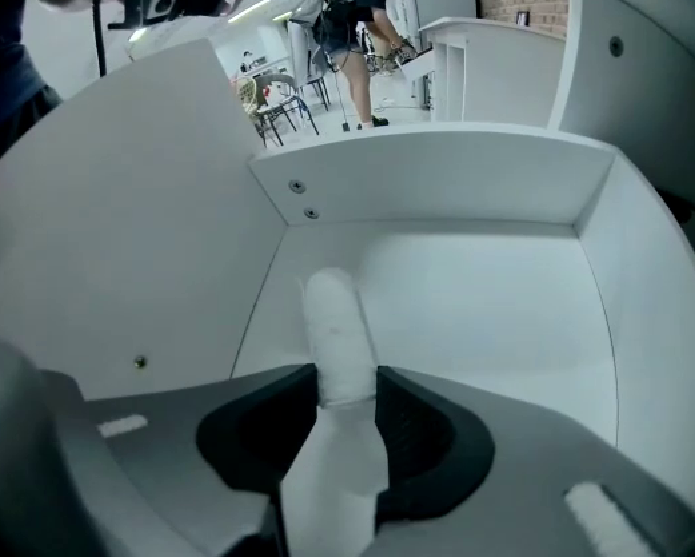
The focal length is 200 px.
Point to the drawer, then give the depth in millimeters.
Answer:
[494,290], 128 millimeters

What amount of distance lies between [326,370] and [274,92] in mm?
3052

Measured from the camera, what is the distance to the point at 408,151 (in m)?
0.115

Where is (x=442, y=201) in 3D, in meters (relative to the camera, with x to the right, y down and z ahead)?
(0.074, -0.060, 0.143)

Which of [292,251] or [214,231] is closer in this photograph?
[214,231]

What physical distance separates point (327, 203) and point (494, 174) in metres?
0.133

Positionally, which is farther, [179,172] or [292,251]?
[292,251]

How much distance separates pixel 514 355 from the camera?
0.348ft

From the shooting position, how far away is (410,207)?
15.5 cm

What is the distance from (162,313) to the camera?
96 millimetres

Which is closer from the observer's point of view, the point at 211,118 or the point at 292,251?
the point at 211,118

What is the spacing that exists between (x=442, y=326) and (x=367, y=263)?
7.3 centimetres

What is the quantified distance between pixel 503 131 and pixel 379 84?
3.361 m

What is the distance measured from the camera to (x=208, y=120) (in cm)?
10.3

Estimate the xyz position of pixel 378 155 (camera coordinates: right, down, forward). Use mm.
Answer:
(21, -83, 122)

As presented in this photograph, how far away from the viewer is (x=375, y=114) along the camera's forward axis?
1.679 metres

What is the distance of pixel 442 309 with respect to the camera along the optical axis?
133 millimetres

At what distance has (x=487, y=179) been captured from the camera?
11.8 cm
